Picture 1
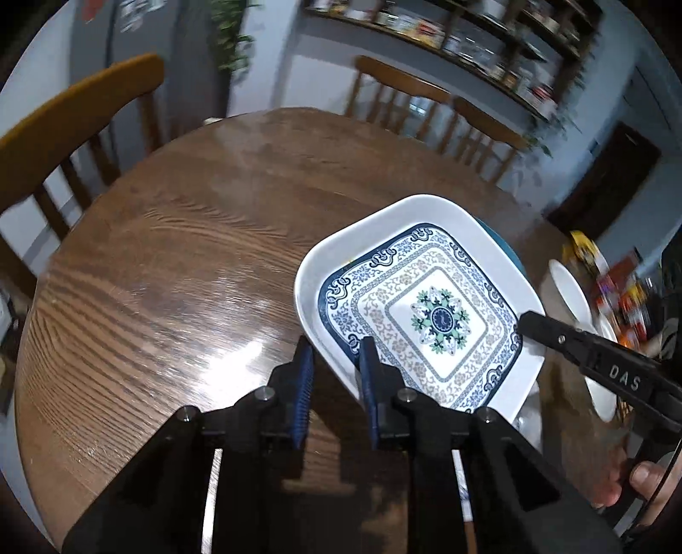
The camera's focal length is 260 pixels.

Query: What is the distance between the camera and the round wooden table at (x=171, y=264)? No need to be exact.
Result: 191 mm
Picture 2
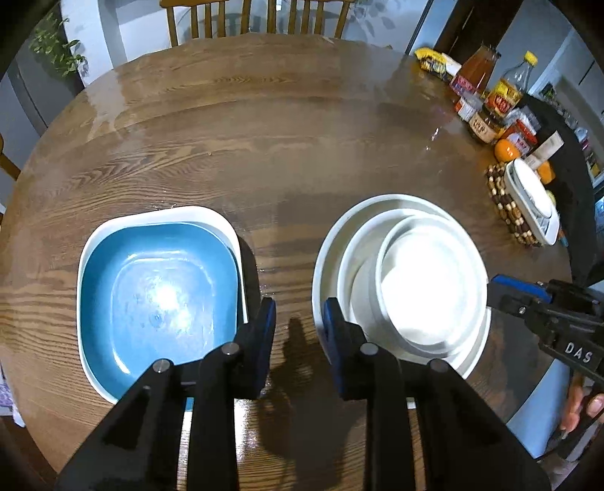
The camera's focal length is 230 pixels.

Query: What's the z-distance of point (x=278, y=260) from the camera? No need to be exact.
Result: 181 mm
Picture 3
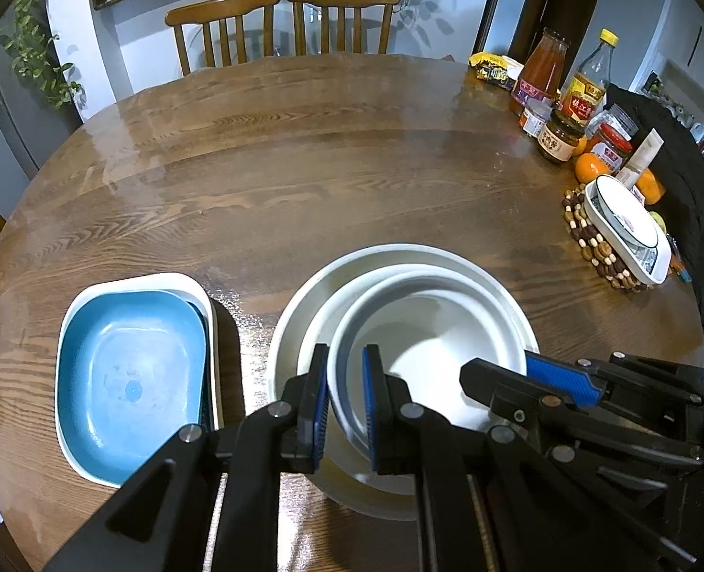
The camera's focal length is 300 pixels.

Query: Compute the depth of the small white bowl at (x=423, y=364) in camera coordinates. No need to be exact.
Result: 141 mm
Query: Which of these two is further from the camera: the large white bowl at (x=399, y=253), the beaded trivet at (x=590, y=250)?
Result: the beaded trivet
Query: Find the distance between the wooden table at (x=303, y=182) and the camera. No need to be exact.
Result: 260 mm
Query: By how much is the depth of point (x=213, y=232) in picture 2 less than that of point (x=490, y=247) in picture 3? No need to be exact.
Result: 83 mm
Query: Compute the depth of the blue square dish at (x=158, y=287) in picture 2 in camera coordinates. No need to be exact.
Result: 146 mm
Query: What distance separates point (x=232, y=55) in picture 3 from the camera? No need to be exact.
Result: 821 mm
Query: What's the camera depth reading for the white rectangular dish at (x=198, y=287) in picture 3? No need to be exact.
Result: 171 mm
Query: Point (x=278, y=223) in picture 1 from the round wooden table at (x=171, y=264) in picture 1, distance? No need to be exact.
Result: 114 mm
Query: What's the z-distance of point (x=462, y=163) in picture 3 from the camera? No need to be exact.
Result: 296 mm
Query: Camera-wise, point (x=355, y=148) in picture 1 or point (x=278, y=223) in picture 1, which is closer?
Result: point (x=278, y=223) in picture 1
